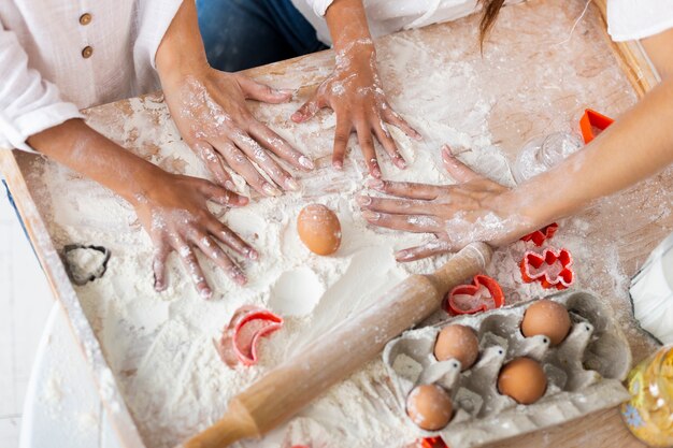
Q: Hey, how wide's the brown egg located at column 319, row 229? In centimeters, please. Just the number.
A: 4.2
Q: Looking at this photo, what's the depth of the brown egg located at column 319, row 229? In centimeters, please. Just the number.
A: 109.3
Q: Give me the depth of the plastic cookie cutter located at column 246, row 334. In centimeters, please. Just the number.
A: 106.0
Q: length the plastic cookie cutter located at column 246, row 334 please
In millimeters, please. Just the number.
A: 65
